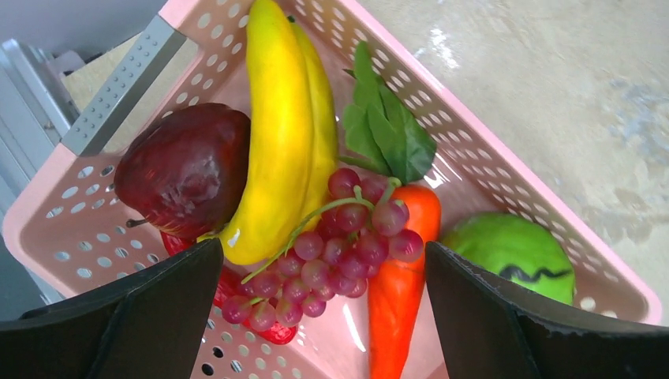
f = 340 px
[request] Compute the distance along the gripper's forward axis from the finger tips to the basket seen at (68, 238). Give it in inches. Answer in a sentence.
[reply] Looking down the gripper's axis, the fingertips are behind the basket seen at (68, 238) by 1.2 in.
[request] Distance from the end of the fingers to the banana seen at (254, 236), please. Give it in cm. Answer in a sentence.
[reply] Right now, the banana seen at (254, 236) is 6.1 cm from the gripper tips.
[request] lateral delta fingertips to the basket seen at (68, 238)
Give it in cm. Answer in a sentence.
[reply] The lateral shift required before the jaws line up with the basket seen at (68, 238) is 15.4 cm to the left.
